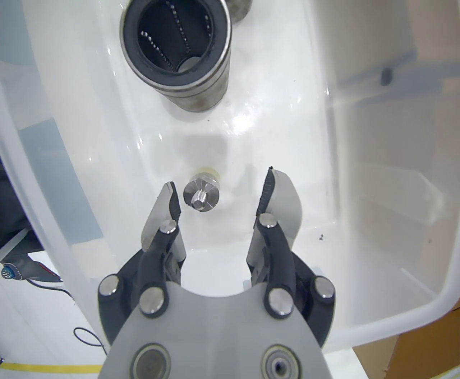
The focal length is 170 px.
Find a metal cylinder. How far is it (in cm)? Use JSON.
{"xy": [174, 43], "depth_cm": 10.5}
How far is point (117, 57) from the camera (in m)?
0.134
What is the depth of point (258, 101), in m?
0.143
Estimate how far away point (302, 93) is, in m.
0.141
